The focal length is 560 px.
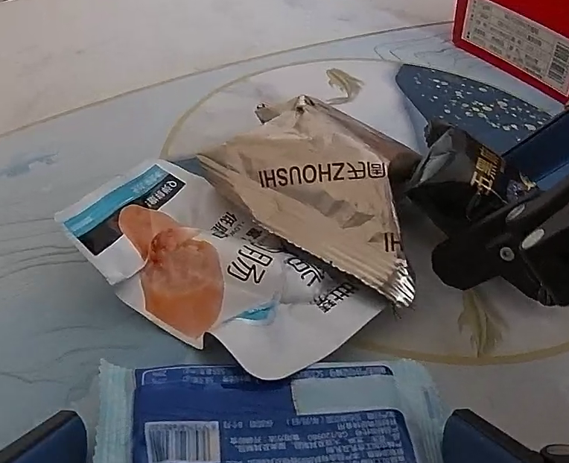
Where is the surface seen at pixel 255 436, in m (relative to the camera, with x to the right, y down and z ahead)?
(-0.007, 0.050, 0.130)

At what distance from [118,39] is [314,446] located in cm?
34.2

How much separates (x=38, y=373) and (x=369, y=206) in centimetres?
12.1

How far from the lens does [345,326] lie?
16.5cm

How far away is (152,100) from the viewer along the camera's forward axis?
0.304 metres

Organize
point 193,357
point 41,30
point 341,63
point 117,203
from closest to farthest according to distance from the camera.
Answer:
point 193,357
point 117,203
point 341,63
point 41,30

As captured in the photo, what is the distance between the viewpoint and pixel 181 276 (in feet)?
0.586

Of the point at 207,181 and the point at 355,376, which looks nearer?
the point at 355,376

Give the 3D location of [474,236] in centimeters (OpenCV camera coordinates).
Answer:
(6.4, 0.1, 18.0)

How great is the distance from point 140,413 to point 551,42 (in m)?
0.336

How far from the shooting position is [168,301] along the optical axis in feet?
0.571

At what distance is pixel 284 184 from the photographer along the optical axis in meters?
0.193

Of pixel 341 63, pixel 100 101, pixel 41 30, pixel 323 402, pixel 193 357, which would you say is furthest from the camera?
pixel 41 30

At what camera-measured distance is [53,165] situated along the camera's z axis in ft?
0.831

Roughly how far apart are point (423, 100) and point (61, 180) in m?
0.205

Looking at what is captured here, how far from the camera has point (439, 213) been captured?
0.635 feet

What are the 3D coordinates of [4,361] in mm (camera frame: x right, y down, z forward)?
(-93, 42, 164)

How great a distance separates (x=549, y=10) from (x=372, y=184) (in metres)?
0.236

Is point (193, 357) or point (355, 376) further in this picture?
point (193, 357)

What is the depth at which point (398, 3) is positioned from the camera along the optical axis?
0.471 metres

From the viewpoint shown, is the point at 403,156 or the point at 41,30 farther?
the point at 41,30

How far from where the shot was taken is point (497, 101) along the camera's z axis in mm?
324

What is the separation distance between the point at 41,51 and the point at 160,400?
0.328m
